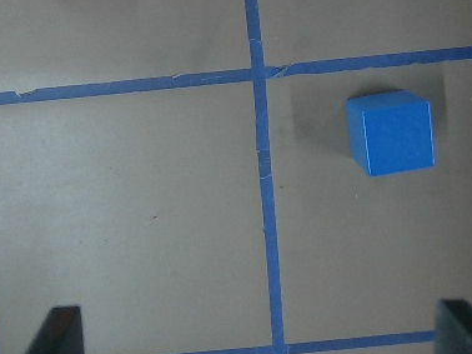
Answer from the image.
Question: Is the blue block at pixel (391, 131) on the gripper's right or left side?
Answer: Right, no doubt.

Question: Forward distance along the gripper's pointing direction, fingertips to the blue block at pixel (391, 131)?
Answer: I'd say 10 inches.

